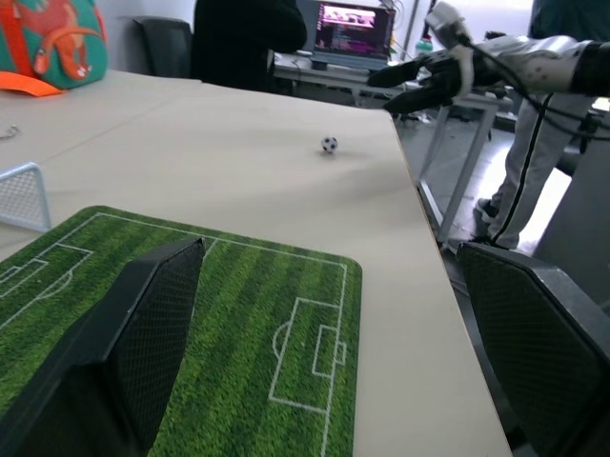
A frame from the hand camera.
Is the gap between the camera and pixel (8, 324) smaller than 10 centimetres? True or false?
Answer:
false
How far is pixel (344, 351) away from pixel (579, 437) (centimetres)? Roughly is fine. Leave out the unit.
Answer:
16
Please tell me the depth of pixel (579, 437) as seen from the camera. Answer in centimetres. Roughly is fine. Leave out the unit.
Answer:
6
